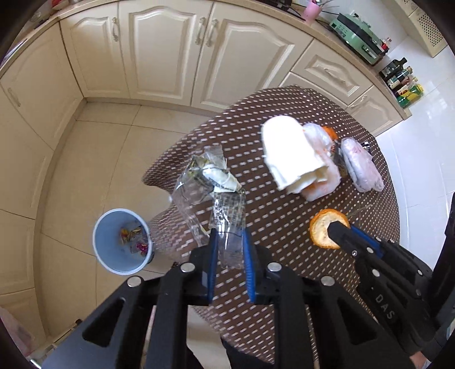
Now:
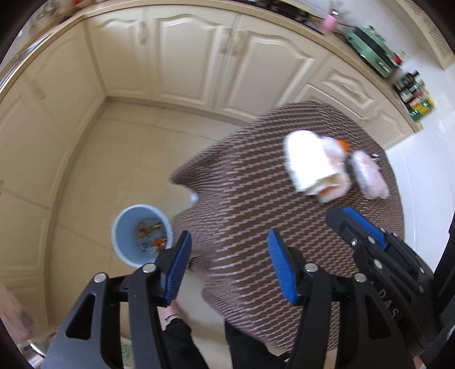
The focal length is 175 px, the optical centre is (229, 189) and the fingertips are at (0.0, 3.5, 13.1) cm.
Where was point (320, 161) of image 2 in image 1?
[304, 153]
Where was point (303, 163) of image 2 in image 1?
[284, 156]
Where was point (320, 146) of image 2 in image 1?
[303, 134]
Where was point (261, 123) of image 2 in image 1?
[236, 110]
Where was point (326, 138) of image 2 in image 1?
[309, 125]
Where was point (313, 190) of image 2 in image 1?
[297, 187]
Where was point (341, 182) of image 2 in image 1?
[329, 176]
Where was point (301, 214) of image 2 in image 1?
[285, 215]
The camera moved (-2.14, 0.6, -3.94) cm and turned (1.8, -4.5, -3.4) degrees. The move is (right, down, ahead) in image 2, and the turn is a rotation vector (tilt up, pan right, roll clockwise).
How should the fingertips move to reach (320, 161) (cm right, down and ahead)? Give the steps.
Match in image 1: (304, 153)
Lens distortion: too large to triangulate
Depth by eye ~ 21.0 cm
Right of the camera ~ 12.2 cm
Down from the camera ~ -3.7 cm
From the fingertips = (right, down, depth) - fingertips = (12.2, -3.7, 21.0) - (0.0, 3.5, 13.1) = (12.2, -7.2, 7.9) cm
Between the fingers? no
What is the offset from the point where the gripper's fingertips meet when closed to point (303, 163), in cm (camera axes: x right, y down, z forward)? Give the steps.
Match in image 1: (284, 156)
Lens distortion: small
Without the rotation = (284, 156) rotated by (-1.8, 4.5, 3.4) degrees = (301, 165)
Parallax in x = 301 - 303 = -2 px, too small to triangulate
Depth by eye ~ 22.7 cm
Right of the camera ~ 10.4 cm
Down from the camera ~ -3.6 cm
From the fingertips = (right, down, depth) - fingertips = (10.4, -3.6, 22.7) - (0.0, 3.5, 13.1) = (10.4, -7.1, 9.6) cm
Between the fingers? no
